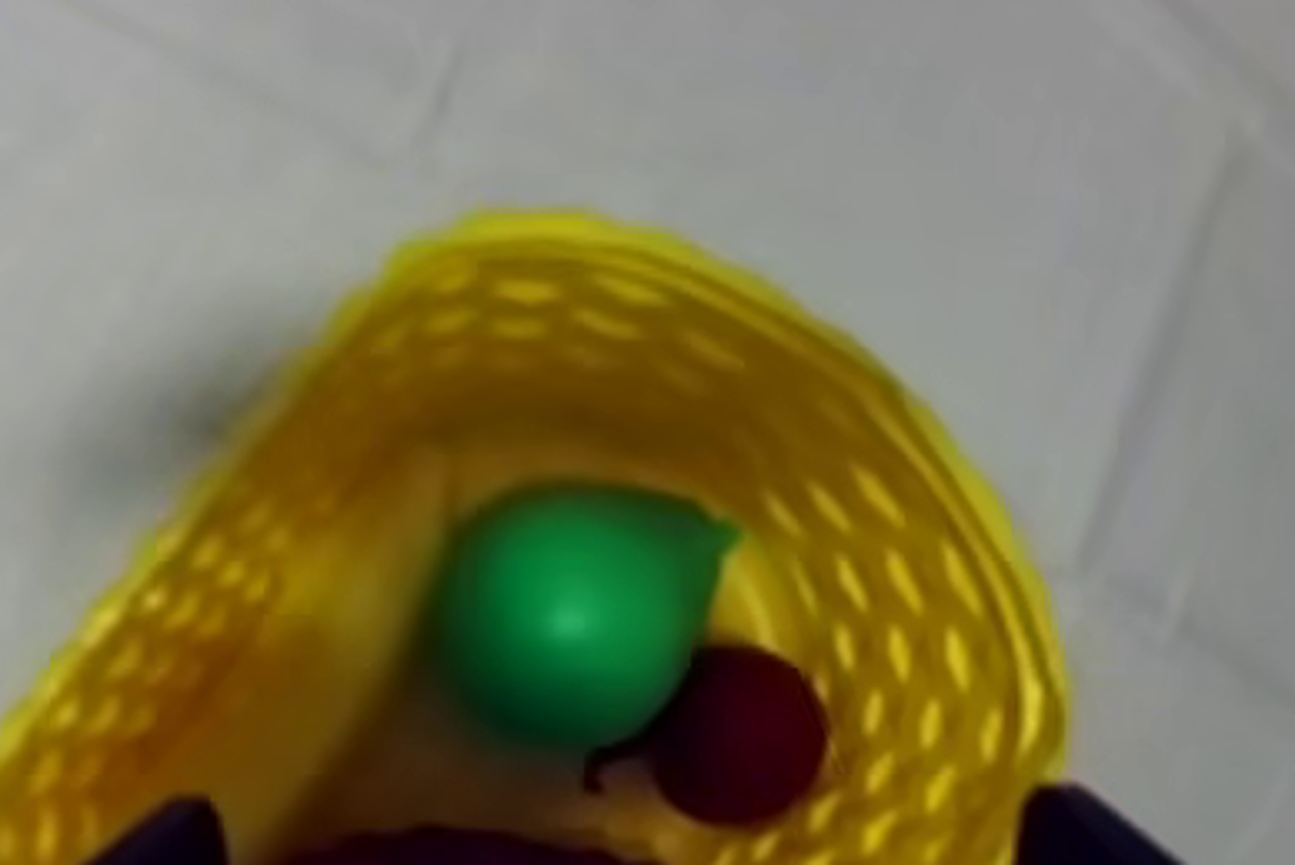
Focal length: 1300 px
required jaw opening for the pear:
5.9 cm.
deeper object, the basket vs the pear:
The pear.
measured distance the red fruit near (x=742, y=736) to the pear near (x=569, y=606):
6.0 cm.
